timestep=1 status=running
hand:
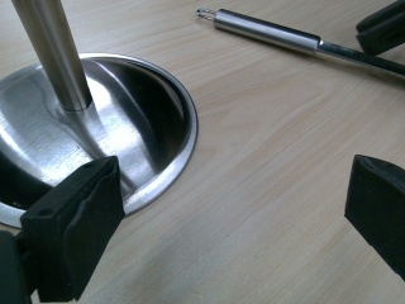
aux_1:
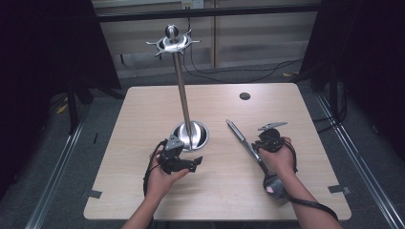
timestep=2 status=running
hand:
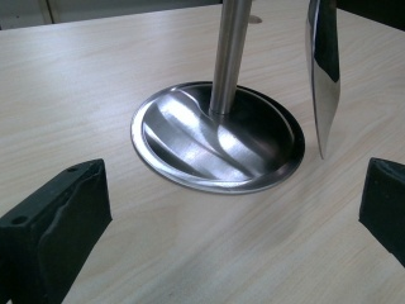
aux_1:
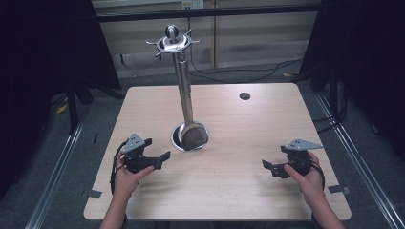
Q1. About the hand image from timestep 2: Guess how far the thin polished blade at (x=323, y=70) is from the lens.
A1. 150 mm

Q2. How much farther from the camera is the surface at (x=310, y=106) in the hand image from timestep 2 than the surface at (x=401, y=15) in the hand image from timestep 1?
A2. 68 mm

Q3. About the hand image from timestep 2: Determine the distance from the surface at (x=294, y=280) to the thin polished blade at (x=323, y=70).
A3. 117 mm

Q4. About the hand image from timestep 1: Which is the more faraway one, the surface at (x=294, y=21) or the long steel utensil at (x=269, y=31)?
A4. the surface at (x=294, y=21)

